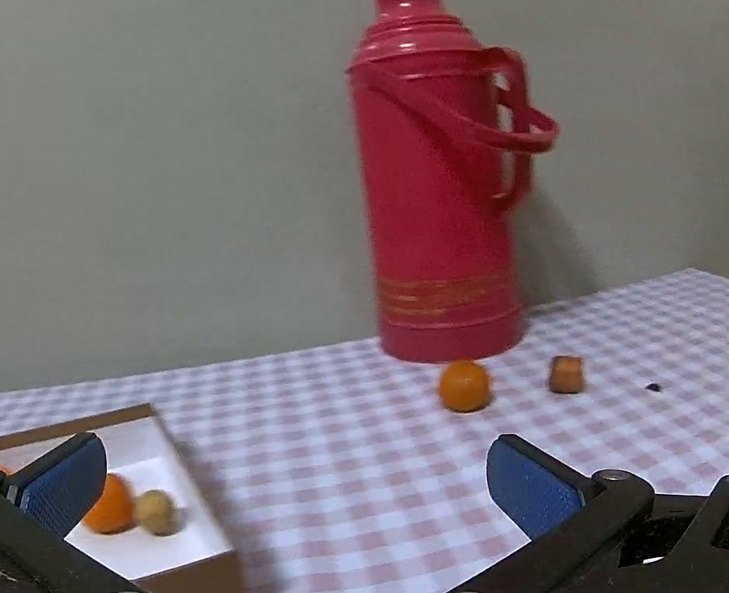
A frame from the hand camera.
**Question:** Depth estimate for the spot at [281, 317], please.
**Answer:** Close to 67.4cm.

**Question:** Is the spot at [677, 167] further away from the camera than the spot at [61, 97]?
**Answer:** yes

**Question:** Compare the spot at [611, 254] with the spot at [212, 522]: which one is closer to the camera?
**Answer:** The spot at [212, 522] is nearer the lens.

